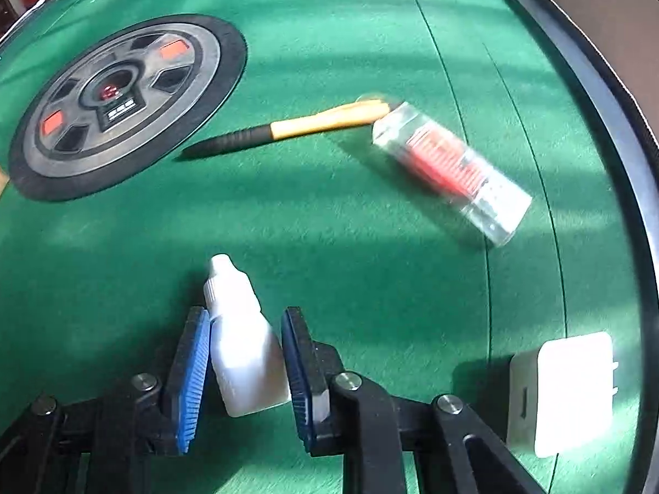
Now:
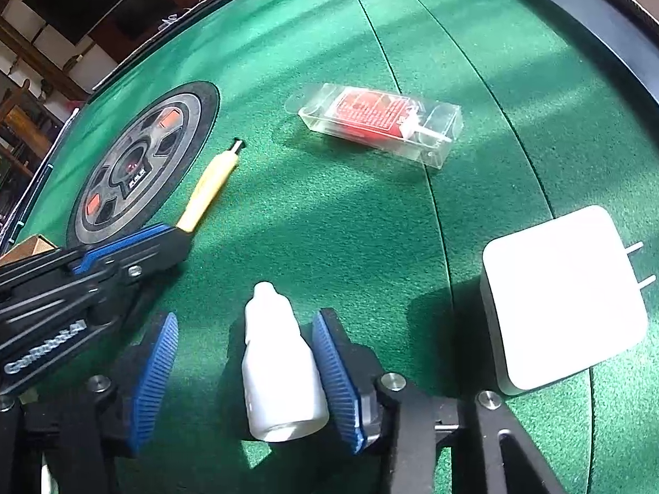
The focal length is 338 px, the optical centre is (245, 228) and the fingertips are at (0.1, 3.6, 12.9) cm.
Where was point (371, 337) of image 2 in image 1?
[418, 390]
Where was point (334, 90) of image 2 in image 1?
[414, 117]
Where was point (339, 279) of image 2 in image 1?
[392, 325]
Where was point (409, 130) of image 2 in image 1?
[479, 195]
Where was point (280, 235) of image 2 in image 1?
[330, 256]
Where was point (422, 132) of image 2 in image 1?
[488, 201]
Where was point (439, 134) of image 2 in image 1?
[501, 210]
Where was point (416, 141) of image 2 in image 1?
[482, 209]
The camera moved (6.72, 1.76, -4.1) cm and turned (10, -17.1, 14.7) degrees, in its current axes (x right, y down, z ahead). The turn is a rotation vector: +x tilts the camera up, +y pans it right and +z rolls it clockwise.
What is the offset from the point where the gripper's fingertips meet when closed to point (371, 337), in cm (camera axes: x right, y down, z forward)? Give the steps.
In image 1: (418, 390)
Lens distortion: too large to triangulate
Estimated depth ≈ 11.3 cm
Right of the camera ≈ 4.6 cm
Down from the camera ≈ 4.0 cm
From the fingertips = (right, down, depth) - fingertips = (4.6, 4.0, 11.3) - (0.1, 3.6, 12.9) = (4.5, 0.4, -1.6) cm
Between the fingers? maybe
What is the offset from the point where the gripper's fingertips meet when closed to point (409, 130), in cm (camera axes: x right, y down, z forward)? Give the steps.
In image 1: (479, 195)
Lens distortion: too large to triangulate
Estimated depth ≈ 13.0 cm
Right of the camera ≈ 7.1 cm
Down from the camera ≈ -4.2 cm
From the fingertips = (right, down, depth) - fingertips = (7.1, -4.2, 13.0) - (0.1, 3.6, 12.9) = (7.0, -7.8, 0.1) cm
Between the fingers? no
